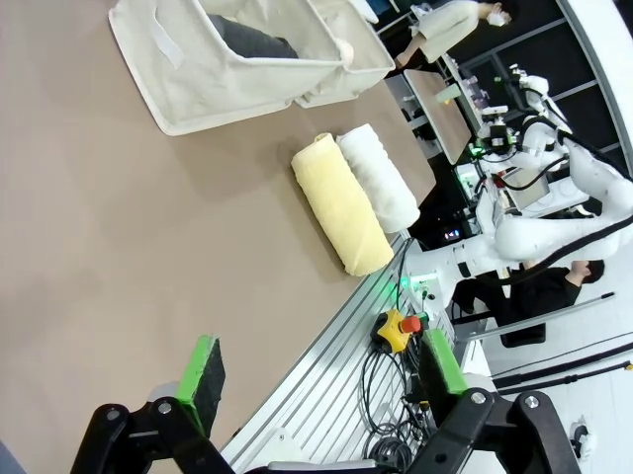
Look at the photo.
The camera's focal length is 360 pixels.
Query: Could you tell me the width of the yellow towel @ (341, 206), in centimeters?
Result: 7.9 cm
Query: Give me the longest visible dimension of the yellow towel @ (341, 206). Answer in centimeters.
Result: 20.8 cm
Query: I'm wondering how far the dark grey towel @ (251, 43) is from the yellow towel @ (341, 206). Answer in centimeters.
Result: 26.7 cm
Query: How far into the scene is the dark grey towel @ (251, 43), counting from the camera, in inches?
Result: 17.2 in
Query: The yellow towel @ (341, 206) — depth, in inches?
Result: 20.3 in
